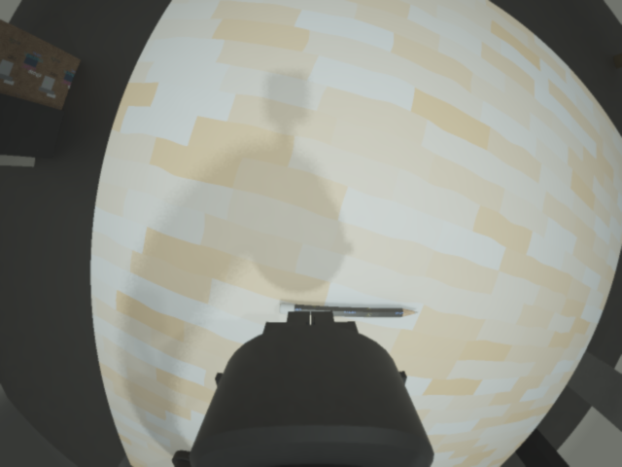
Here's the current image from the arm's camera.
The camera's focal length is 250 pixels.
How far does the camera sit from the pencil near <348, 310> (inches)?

9.0 inches

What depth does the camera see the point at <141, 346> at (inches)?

9.7 inches

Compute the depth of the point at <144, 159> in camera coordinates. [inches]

8.5 inches

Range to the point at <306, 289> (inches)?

9.2 inches

